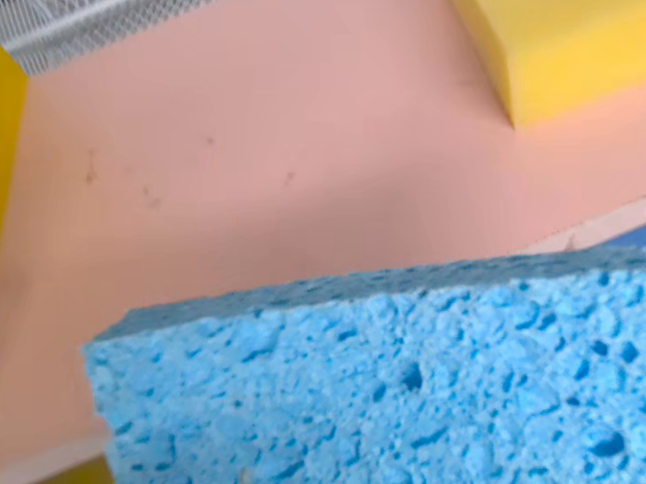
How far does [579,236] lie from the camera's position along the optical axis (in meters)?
0.157

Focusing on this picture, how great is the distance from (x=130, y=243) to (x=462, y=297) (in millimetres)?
173

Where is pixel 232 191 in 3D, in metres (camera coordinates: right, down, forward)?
(-0.030, -0.016, 0.216)

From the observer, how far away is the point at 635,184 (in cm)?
15.7

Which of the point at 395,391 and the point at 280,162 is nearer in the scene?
the point at 395,391

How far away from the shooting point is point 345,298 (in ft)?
0.230

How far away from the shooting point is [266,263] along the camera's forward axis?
19.0 centimetres

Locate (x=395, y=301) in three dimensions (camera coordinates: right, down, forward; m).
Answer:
(0.009, 0.007, 0.068)

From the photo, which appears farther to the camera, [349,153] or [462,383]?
[349,153]

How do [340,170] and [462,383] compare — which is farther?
[340,170]

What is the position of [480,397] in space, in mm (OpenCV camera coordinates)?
(19, 18, 67)

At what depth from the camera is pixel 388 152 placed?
20.0cm

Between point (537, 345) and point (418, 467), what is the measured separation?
0.021 meters

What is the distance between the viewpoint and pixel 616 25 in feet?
0.526

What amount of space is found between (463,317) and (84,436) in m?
0.145

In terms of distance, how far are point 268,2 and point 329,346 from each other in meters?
0.243

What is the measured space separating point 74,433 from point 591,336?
15.8cm

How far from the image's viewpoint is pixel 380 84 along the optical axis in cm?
22.1

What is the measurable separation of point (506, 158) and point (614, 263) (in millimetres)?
120

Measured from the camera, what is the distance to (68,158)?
26.0 cm

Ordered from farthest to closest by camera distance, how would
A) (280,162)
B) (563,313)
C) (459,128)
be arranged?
(280,162) → (459,128) → (563,313)

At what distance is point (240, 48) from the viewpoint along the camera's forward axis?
267 mm

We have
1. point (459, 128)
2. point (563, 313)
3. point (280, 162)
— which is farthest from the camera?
point (280, 162)
